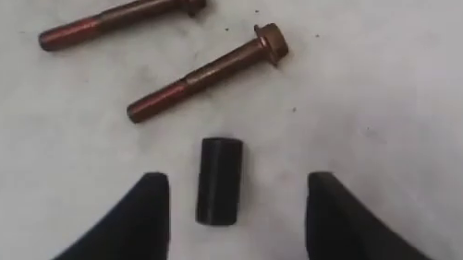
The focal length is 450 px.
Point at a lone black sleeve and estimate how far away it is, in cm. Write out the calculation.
Position in the image: (219, 181)
Edges: (216, 225), (223, 137)
Size in pixels = √((223 − 216)² + (225 − 137)²) = 88 px
Physical size ≈ 3.6 cm
Distance = focal length × physical size / size in pixels = 450 × 3.6 / 88 = 18.4 cm
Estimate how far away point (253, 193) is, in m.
0.20
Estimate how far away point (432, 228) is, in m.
0.20
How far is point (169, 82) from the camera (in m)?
0.21
